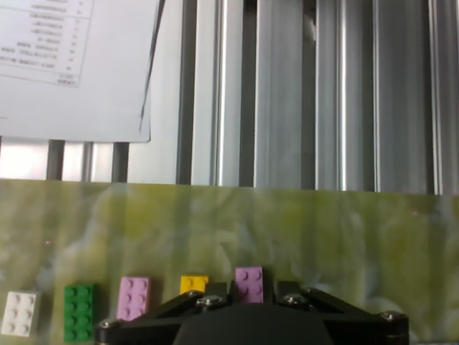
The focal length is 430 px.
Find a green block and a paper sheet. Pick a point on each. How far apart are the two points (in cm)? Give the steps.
Green block: pixel (79, 311), depth ≈ 25.1 cm
Paper sheet: pixel (48, 67), depth ≈ 27.8 cm
Offset across the image ≈ 15.0 cm
Depth offset = 27.8 - 25.1 = 2.7 cm
Straight-line distance = √(offset across the image² + depth offset²) = √(15.0² + 2.7²) = 15.2 cm
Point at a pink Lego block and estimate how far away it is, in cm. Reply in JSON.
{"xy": [250, 278], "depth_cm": 25.8}
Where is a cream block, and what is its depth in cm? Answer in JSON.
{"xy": [21, 313], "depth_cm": 25.0}
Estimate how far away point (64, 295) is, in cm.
25.2
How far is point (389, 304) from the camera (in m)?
0.268
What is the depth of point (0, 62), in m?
0.275
